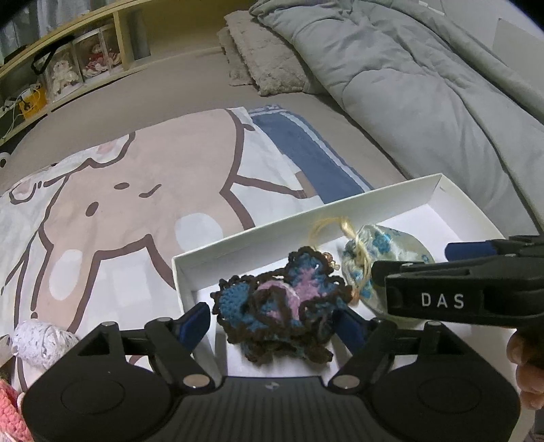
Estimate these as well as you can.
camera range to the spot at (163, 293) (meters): 0.209
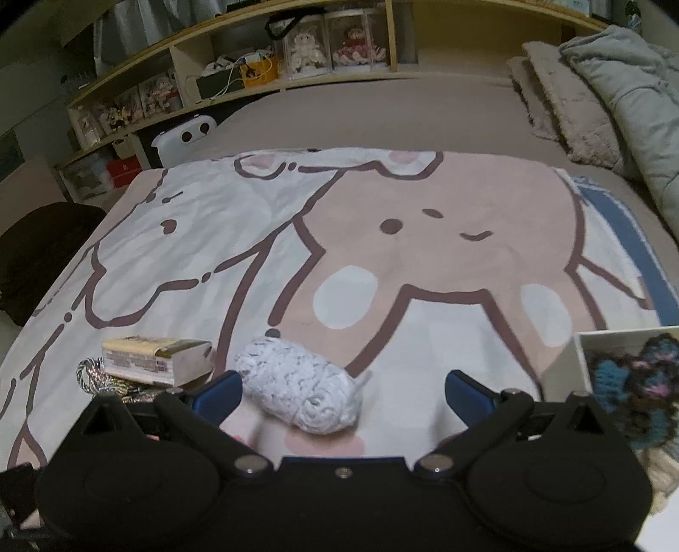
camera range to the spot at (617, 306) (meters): 0.201
